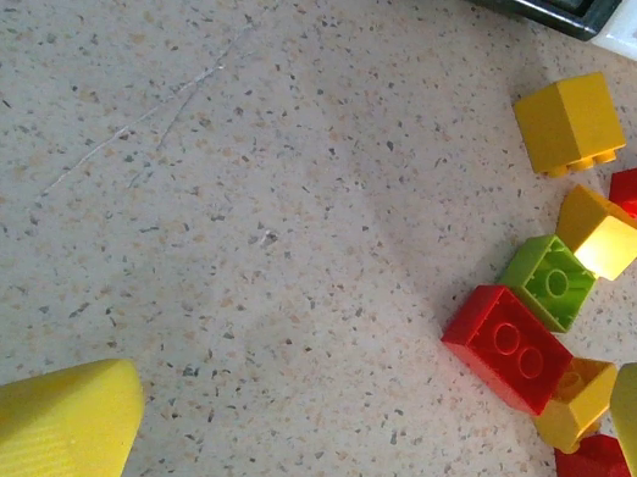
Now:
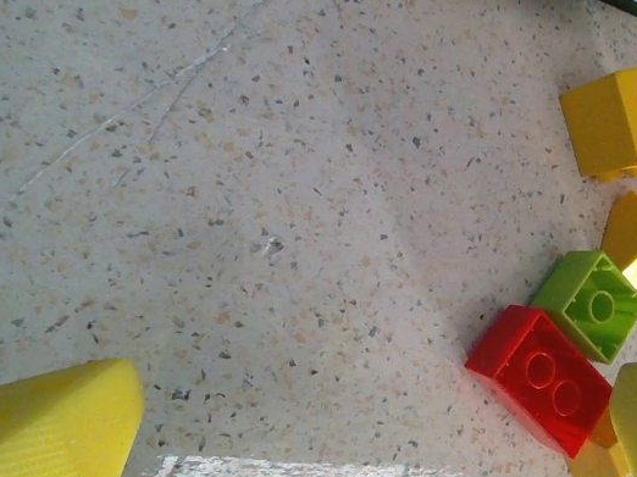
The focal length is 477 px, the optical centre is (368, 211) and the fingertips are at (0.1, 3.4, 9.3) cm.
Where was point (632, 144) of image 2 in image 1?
[575, 142]
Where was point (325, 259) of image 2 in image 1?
[314, 248]
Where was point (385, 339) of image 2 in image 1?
[370, 319]
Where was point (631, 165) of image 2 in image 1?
[574, 160]
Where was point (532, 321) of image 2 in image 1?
[497, 295]
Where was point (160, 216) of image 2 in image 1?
[168, 213]
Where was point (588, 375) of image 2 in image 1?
[549, 342]
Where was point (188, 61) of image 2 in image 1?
[189, 78]
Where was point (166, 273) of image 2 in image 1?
[175, 264]
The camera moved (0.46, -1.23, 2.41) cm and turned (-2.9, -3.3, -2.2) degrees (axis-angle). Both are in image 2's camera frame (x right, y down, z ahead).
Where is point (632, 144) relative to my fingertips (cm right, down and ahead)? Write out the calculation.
Match in image 1: (575, 142)
Lens distortion: small
Corrected for the turn = (575, 142) rotated by (2.9, 3.3, 2.2) degrees = (614, 124)
Disparity in y = 124 - 144 = -20 px
Pixels from centre = 124 - 211 = -87 px
Depth = (focal length * move down - pixels from centre * move ahead) / disparity = (477 * (-1.23) - (-87) * 2.41) / (-20) = (-586.71 - (-209.67)) / (-20) = -377.04 / (-20) = 18.9 cm
Right of the camera = (x - centre x) * depth / focal length = (632 - 368) * 18.9 / 477 = 10.5 cm
Down from the camera = (y - centre y) * depth / focal length = (144 - 211) * 18.9 / 477 = -2.7 cm
From the fingertips = (right, down, depth) - fingertips = (10.5, -2.7, 18.9) - (0.1, 3.4, 9.3) = (10.4, -6.1, 9.6) cm
Between the fingers? no
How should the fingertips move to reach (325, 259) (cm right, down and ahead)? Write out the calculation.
Match in image 1: (314, 248)
Lens distortion: small
Corrected for the turn = (314, 248) rotated by (2.9, 3.3, 2.2) degrees = (341, 222)
Disparity in y = 222 - 259 = -37 px
Pixels from centre = 222 - 211 = 11 px
Depth = (focal length * move down - pixels from centre * move ahead) / disparity = (477 * (-1.23) - 11 * 2.41) / (-37) = (-586.71 - 26.51) / (-37) = -613.22 / (-37) = 16.6 cm
Right of the camera = (x - centre x) * depth / focal length = (325 - 368) * 16.6 / 477 = -1.5 cm
Down from the camera = (y - centre y) * depth / focal length = (259 - 211) * 16.6 / 477 = 1.7 cm
From the fingertips = (right, down, depth) - fingertips = (-1.5, 1.7, 16.6) - (0.1, 3.4, 9.3) = (-1.6, -1.7, 7.3) cm
Between the fingers? no
